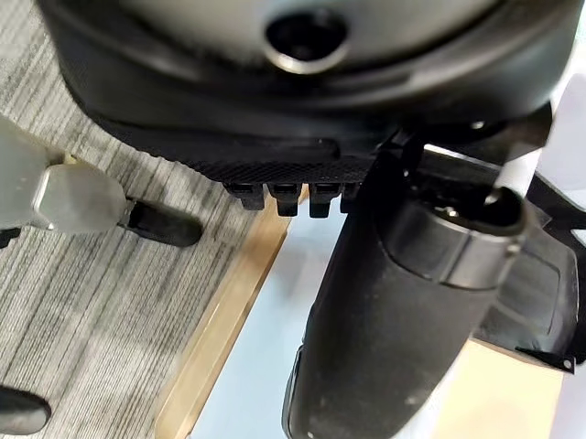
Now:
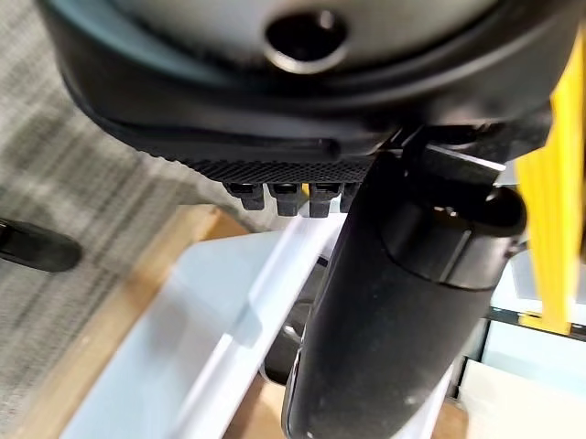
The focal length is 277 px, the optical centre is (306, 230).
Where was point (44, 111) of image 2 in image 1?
hidden
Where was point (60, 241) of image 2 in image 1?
[184, 217]
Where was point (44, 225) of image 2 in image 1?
[169, 203]
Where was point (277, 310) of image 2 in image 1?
hidden
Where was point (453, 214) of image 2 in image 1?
on the gripper
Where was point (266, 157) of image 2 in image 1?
on the gripper
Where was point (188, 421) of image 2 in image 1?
hidden
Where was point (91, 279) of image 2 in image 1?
[212, 252]
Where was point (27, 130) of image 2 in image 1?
hidden
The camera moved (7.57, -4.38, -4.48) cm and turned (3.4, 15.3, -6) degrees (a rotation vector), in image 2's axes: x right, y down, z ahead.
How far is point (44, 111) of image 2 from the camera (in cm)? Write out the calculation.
Match in image 1: hidden, so can't triangulate
Depth by eye: about 44.7 cm
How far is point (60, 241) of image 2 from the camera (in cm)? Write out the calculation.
Match in image 1: (184, 217)
Lens distortion: small
Corrected for the turn = (184, 217) rotated by (-3.4, -15.3, 6) degrees = (83, 213)
Shift in y = 213 - 241 = -28 px
Pixels from centre = 213 - 230 = -17 px
Depth = (focal length * move down - pixels from centre * move ahead) / shift = (277 * (-4.38) - (-17) * (-4.48)) / (-28) = (-1213.26 - 76.16) / (-28) = -1289.42 / (-28) = 46.1 cm
